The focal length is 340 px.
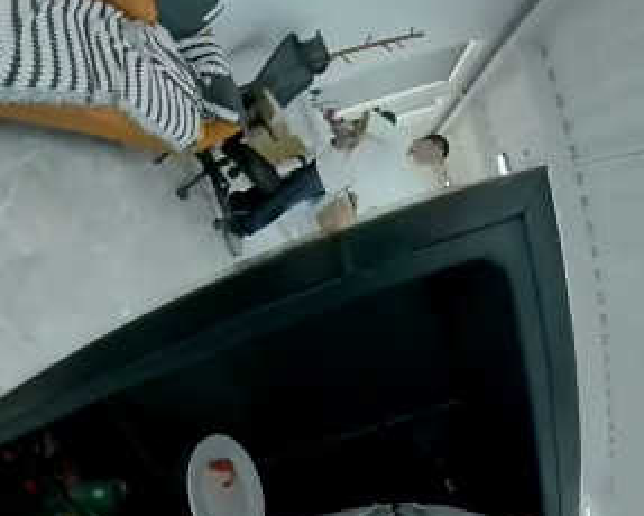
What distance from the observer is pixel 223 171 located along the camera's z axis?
222.2 centimetres

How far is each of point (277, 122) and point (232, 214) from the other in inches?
25.63

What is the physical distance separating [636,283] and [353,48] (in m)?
2.681

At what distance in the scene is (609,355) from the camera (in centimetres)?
243.5

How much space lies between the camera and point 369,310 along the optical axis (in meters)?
0.463

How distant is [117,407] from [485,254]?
647 millimetres

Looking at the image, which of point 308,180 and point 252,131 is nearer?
point 252,131

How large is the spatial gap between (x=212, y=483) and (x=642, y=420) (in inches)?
140.29

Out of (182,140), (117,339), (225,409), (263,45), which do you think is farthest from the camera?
(263,45)

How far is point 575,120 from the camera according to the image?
7.359 feet

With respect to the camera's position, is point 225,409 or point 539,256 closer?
point 539,256

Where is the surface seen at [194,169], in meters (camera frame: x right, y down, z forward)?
(-0.799, -0.566, 2.179)

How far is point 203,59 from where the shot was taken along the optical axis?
1521mm

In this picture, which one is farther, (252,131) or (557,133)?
(557,133)

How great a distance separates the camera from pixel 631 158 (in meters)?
1.740

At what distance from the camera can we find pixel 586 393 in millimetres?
2896

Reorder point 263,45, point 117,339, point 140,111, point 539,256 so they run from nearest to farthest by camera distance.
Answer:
point 539,256 → point 117,339 → point 140,111 → point 263,45

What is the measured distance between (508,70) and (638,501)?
471.0cm

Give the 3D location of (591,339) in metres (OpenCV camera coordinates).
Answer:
(2.689, 0.710, 2.680)

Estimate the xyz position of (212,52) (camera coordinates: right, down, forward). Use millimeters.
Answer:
(-523, -955, 1541)

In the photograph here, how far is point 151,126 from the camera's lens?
1233 mm

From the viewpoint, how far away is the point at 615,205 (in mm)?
2014

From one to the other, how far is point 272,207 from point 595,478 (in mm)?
4866
